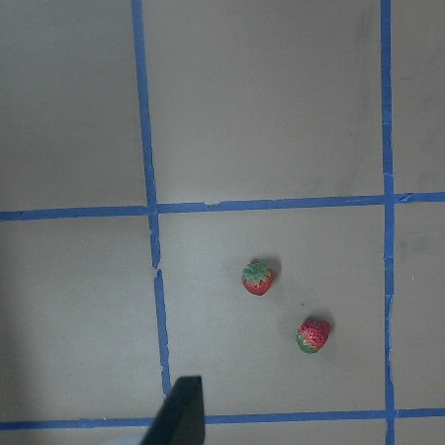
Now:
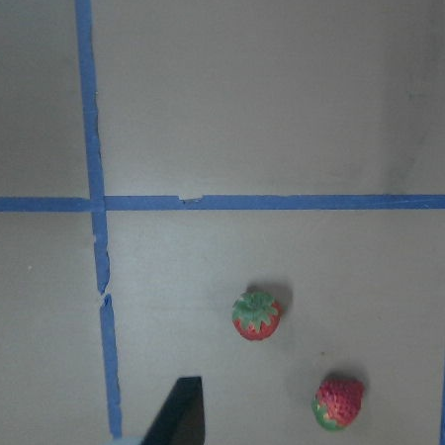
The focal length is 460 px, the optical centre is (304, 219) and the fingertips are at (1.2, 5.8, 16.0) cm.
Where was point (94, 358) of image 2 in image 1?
[150, 313]
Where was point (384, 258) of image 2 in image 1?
[340, 238]
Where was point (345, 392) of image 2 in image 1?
[317, 327]
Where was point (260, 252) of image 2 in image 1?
[259, 237]
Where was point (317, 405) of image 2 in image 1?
[299, 336]
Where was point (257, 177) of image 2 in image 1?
[255, 188]
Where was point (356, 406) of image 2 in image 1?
[325, 338]
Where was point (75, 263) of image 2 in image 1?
[138, 249]
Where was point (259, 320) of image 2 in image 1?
[259, 279]
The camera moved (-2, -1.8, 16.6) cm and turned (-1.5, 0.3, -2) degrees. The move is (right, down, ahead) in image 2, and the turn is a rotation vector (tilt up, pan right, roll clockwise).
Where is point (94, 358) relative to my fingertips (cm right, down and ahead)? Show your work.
In image 1: (150, 313)
Lens distortion: small
With the camera's turn undone = (150, 313) rotated by (1.5, -0.3, 2) degrees = (145, 295)
Parallax in y = 295 - 358 = -63 px
Pixels from centre = 295 - 219 = 76 px
Depth = (focal length * move down - pixels from centre * move ahead) / parallax = (460 * (-1.8) - 76 * 16.6) / (-63) = (-828 - 1261.6) / (-63) = -2089.6 / (-63) = 33.2 cm
Right of the camera = (x - centre x) * depth / focal length = (94 - 304) * 33.2 / 460 = -15.2 cm
Down from the camera = (y - centre y) * depth / focal length = (358 - 219) * 33.2 / 460 = 10.0 cm
From the fingertips = (right, down, depth) - fingertips = (-15.2, 10.0, 33.2) - (1.2, 5.8, 16.0) = (-16.4, 4.2, 17.2) cm
Would closing now pinch that exact spot? no
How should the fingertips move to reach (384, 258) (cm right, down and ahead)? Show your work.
In image 1: (340, 238)
Lens distortion: small
With the camera's turn undone = (340, 238) rotated by (1.5, -0.3, 2) degrees = (337, 227)
Parallax in x = 337 - 384 = -47 px
Pixels from centre = 337 - 304 = 33 px
Depth = (focal length * move right - pixels from centre * move ahead) / parallax = (460 * (-2) - 33 * 16.6) / (-47) = (-920 - 547.8) / (-47) = -1467.8 / (-47) = 31.2 cm
Right of the camera = (x - centre x) * depth / focal length = (384 - 304) * 31.2 / 460 = 5.4 cm
Down from the camera = (y - centre y) * depth / focal length = (258 - 219) * 31.2 / 460 = 2.6 cm
From the fingertips = (right, down, depth) - fingertips = (5.4, 2.6, 31.2) - (1.2, 5.8, 16.0) = (4.2, -3.2, 15.2) cm
Would closing now pinch that exact spot? no
